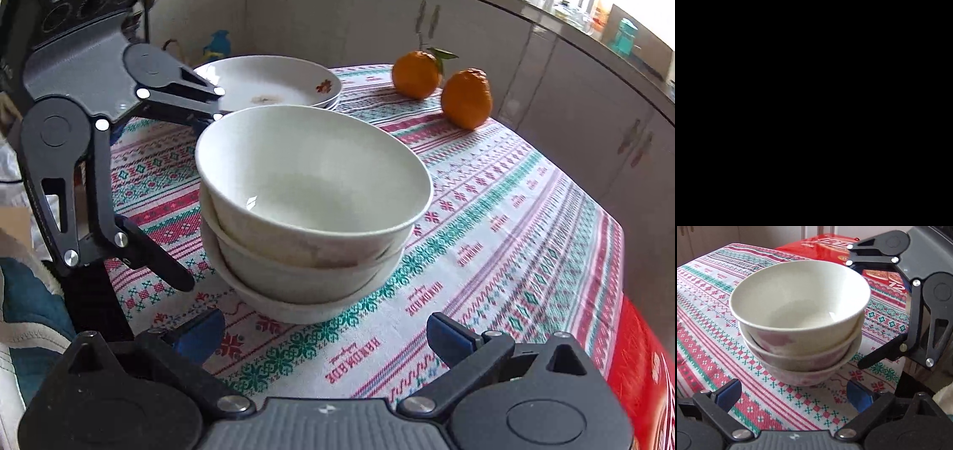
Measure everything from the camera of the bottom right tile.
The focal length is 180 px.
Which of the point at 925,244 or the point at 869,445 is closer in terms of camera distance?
the point at 869,445

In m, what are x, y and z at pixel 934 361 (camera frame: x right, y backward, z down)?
(0.096, -0.118, 0.018)

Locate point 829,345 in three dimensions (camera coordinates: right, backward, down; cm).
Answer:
(0.9, -11.8, 0.5)

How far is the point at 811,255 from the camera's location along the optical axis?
453mm

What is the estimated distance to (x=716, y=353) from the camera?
7.71 inches

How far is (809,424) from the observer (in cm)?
15.1

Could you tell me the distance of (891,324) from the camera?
0.842 feet

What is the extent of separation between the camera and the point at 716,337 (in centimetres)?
21.6

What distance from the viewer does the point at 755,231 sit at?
0.960 m

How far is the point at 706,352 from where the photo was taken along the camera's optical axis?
0.645 feet

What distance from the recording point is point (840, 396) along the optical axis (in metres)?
0.174

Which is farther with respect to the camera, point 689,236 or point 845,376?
point 689,236

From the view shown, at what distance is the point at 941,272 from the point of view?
0.424 ft

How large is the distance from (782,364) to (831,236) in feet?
2.107

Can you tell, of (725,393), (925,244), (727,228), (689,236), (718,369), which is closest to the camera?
(725,393)

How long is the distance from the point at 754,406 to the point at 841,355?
0.097m

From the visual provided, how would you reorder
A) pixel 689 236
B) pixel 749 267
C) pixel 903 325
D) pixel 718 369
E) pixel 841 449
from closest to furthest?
pixel 841 449, pixel 718 369, pixel 903 325, pixel 749 267, pixel 689 236

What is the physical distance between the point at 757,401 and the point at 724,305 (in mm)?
183

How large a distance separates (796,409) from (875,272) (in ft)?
1.285

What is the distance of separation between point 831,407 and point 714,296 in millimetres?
271

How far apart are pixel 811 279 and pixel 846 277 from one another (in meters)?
0.038

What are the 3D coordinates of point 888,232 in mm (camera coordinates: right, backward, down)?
(93, -178, -127)
